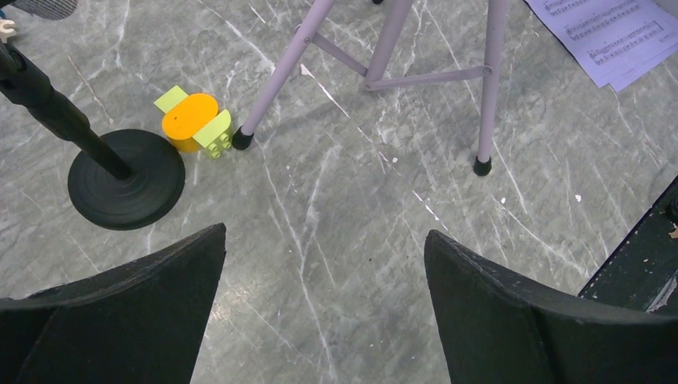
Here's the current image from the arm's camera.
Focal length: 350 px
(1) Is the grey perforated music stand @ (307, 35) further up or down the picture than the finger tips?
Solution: Up.
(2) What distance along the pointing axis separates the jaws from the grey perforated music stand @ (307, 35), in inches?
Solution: 8 inches.
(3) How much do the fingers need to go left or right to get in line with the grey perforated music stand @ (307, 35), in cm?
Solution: Left by 2 centimetres.
